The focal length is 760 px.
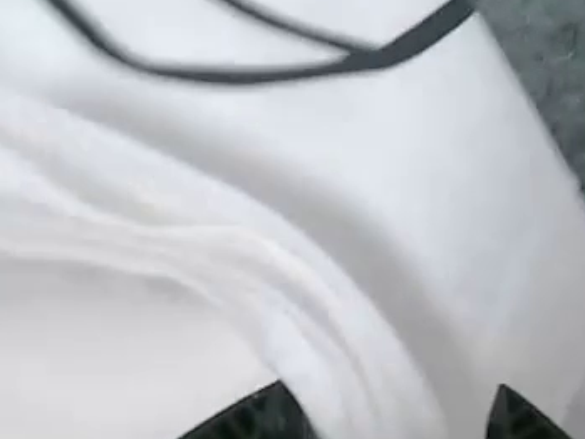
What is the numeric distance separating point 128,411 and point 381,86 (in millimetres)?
76

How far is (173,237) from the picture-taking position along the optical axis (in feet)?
0.450

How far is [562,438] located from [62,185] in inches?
3.67

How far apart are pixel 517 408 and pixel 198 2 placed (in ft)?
0.295

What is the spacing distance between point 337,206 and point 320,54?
2.8 cm

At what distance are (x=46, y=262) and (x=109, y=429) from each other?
3.2cm

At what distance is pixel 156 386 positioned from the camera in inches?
5.49

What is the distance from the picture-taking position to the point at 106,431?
0.138m

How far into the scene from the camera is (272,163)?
0.140m

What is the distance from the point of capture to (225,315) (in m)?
0.139

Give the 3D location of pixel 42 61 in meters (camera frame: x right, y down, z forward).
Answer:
(-0.043, -0.027, 0.137)

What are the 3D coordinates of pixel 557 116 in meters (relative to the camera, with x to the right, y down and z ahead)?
(0.058, -0.022, 0.165)

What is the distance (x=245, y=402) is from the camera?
123 mm

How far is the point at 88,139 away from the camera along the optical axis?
137 millimetres

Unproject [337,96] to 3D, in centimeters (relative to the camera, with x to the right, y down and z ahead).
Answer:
(0.8, -2.3, 14.3)

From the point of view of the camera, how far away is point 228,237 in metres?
0.137

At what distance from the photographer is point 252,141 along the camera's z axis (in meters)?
0.140
